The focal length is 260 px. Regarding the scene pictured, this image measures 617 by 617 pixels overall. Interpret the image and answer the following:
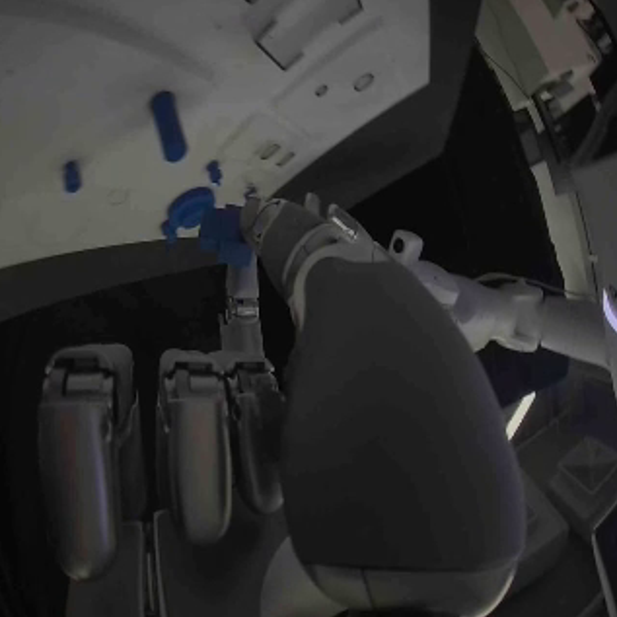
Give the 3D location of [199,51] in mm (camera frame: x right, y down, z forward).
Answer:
(-64, -129, 125)

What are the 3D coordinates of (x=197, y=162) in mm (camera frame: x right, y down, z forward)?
(-110, -120, 235)

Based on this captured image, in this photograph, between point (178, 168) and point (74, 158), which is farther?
point (178, 168)

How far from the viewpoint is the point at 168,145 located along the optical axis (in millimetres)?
130

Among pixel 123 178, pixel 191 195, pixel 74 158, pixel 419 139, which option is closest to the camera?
pixel 74 158

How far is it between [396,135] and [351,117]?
16.6 cm

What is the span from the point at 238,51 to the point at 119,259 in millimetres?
298

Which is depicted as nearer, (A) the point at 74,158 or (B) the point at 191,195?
(A) the point at 74,158

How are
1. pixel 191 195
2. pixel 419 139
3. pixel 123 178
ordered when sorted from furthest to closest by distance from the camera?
pixel 419 139 > pixel 191 195 > pixel 123 178

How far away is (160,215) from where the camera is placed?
0.917 ft

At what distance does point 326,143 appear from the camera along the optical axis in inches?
13.05

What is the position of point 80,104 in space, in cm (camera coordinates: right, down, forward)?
(-12.7, -9.7, 9.7)

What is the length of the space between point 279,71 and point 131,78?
0.380ft

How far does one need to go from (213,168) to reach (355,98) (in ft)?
0.545

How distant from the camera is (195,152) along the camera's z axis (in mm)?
219

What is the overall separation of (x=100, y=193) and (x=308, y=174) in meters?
0.312

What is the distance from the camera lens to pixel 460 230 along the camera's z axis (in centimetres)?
120.7

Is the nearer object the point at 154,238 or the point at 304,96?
the point at 304,96

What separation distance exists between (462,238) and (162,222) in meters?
1.344

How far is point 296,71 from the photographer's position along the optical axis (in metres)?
0.189

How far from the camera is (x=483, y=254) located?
114.7 cm

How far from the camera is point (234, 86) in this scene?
17.3 centimetres

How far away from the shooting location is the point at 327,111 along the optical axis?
10.18 inches
